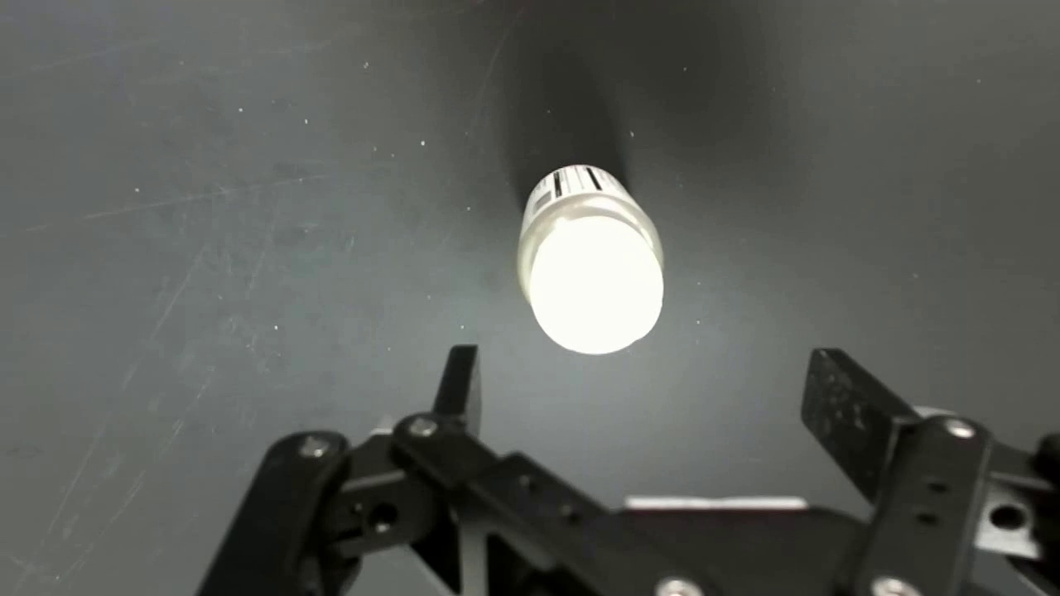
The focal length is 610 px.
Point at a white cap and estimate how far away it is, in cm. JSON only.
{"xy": [594, 286], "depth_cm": 18.4}
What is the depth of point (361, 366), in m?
0.312
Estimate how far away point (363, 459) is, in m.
0.112
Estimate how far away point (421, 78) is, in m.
0.265
